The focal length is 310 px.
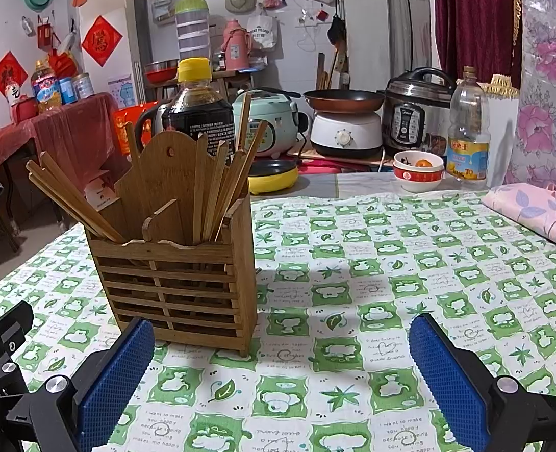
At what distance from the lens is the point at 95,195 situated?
1881mm

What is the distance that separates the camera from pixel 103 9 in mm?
1764

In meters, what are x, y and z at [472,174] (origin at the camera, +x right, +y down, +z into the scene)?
(0.455, -0.123, 0.630)

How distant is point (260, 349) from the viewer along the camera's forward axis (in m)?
0.28

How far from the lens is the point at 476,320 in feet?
0.91

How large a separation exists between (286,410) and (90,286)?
0.32m

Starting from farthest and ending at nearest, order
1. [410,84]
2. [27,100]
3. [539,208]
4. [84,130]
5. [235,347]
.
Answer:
1. [84,130]
2. [27,100]
3. [410,84]
4. [539,208]
5. [235,347]

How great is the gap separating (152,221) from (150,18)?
106.74 inches

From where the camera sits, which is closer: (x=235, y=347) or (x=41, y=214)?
(x=235, y=347)

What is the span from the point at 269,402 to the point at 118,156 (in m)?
2.22

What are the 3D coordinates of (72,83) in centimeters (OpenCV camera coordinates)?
(-132.2, -91.4, 154.8)

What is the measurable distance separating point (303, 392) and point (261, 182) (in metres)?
0.52

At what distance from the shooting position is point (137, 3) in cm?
188.6

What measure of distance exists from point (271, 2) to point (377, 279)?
2400 millimetres

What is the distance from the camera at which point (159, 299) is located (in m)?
0.27

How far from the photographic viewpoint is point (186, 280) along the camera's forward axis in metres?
0.26

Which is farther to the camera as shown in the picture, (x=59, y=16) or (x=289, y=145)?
(x=59, y=16)

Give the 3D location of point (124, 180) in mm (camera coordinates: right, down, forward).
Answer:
(-155, -46, 290)

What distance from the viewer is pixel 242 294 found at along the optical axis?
260 millimetres

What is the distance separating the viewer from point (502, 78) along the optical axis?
0.51 metres

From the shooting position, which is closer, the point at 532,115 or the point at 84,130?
the point at 532,115

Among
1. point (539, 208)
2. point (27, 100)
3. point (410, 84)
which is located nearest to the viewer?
point (539, 208)

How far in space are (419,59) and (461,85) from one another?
4.229 ft
